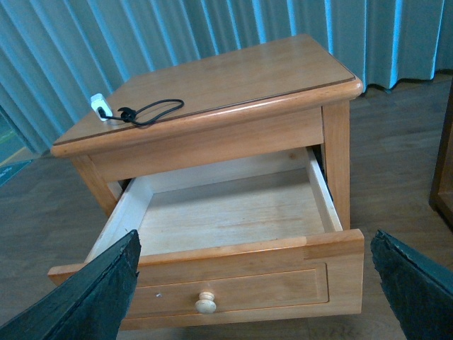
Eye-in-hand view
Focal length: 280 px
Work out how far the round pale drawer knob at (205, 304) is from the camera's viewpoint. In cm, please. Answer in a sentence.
Measured from the camera, the round pale drawer knob at (205, 304) is 32.2 cm away.
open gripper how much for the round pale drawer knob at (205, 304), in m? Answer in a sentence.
The round pale drawer knob at (205, 304) is approximately 0.021 m in width.
